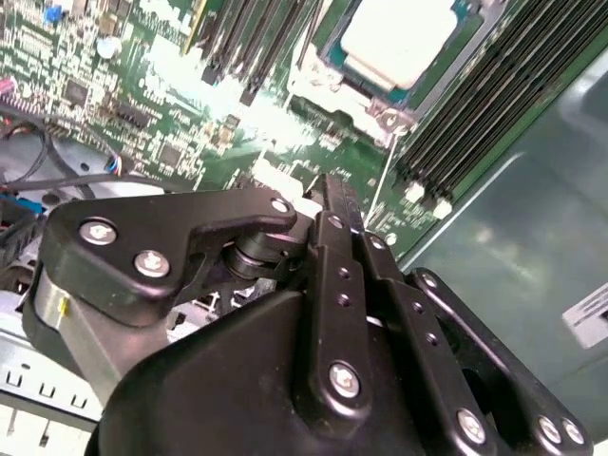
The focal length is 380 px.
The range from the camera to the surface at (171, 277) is 0.073m.
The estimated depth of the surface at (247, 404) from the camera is 0.061m.
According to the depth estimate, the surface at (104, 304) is 0.070m from the camera.
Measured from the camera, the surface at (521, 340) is 0.151m away.
